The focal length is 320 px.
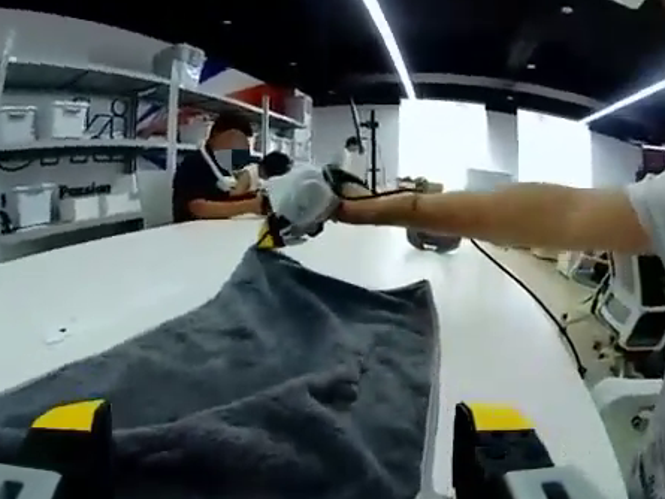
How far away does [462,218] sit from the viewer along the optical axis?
378 mm

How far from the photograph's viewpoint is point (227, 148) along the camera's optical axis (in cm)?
146.0

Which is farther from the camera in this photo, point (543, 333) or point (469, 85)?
point (469, 85)

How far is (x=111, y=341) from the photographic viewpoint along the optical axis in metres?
0.28

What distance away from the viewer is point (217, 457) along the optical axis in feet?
0.48

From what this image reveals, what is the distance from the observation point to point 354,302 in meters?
0.38

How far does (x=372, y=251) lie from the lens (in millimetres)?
792

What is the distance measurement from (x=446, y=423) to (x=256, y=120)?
14.414 ft

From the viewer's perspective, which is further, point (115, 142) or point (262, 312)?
point (115, 142)

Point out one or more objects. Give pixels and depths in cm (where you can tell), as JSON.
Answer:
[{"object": "dark grey terry towel", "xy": [259, 395]}, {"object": "white table", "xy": [51, 304], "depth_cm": 33.5}]

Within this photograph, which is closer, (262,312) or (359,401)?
(359,401)

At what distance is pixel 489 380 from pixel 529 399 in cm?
4.9

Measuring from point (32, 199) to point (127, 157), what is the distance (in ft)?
4.26

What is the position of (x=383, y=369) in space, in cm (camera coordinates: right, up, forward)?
(4.6, -10.4, 25.9)

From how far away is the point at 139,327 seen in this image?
1.043 ft

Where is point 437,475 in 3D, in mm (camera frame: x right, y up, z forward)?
(73, -143, 157)

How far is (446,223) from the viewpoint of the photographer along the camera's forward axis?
39.3cm

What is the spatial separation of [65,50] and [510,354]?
327.2 cm
